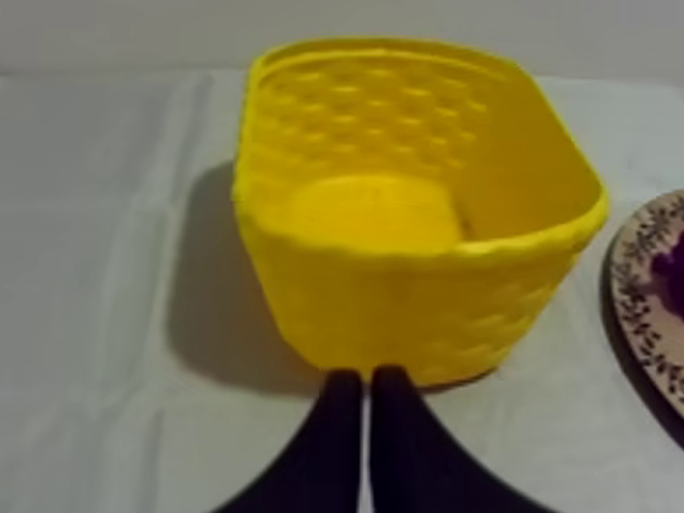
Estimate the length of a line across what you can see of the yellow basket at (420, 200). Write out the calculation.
Real span ≈ 17.2 cm
Edges: (234, 184), (590, 238)
Span in the image = √((590 − 234)² + (238 − 184)²) = 360 px
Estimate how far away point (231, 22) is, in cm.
64.9
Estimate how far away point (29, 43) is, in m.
0.634
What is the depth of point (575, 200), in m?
0.359
